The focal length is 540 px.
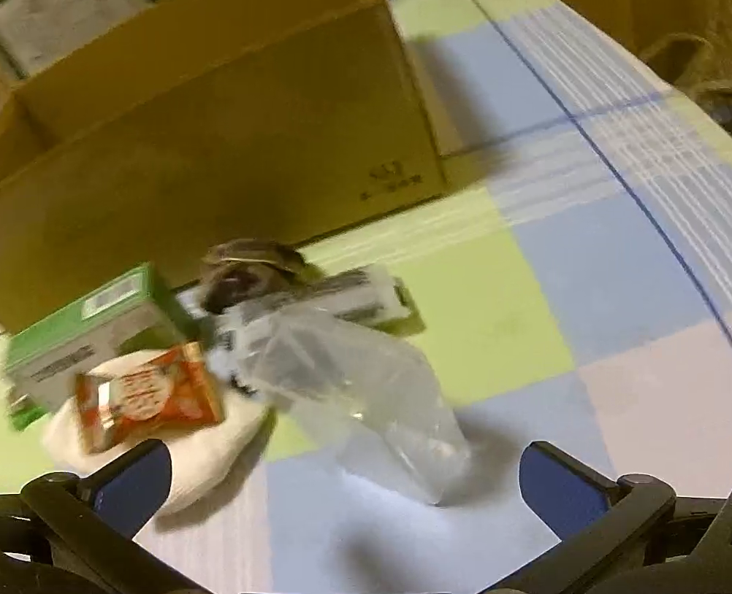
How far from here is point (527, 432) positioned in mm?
218

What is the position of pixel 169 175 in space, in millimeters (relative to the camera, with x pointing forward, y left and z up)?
(277, 106, 66)

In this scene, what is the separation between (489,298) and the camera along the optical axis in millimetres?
268

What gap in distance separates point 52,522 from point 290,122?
0.235 m

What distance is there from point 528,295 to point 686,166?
137mm

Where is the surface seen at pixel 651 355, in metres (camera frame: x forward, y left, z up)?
(0.219, -0.127, -0.025)

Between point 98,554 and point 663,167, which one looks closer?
point 98,554

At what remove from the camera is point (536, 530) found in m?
0.190

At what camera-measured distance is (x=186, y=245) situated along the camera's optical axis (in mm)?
318

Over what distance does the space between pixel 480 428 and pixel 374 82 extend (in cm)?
17.3

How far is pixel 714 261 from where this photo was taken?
236mm

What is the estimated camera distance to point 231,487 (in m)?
0.244

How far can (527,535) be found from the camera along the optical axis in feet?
0.625

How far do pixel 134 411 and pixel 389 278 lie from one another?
0.140 meters

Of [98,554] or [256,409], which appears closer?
[98,554]

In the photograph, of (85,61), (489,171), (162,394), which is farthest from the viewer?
(85,61)

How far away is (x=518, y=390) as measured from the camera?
23.2 cm

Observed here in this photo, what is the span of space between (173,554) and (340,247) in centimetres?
19.6

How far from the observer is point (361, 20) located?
233 mm

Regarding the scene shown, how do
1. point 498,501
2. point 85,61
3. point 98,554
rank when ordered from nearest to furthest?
point 98,554, point 498,501, point 85,61

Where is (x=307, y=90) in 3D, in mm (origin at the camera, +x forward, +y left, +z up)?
(256, 28, 102)

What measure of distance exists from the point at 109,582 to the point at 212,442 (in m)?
0.188
